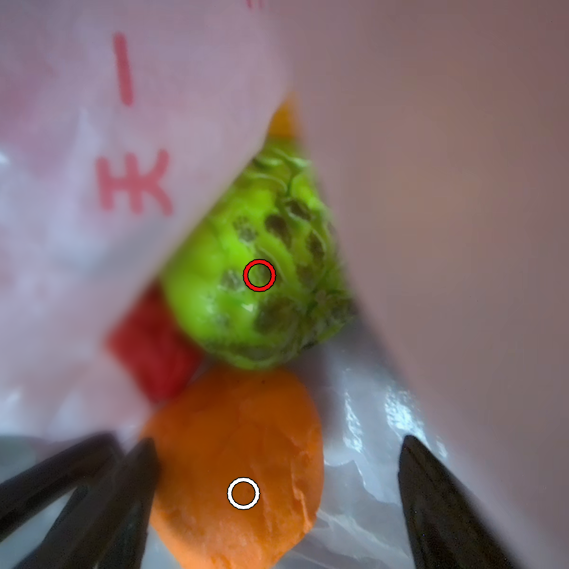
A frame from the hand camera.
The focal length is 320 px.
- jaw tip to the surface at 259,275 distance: 0.052 m.
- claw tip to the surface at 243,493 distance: 0.015 m.
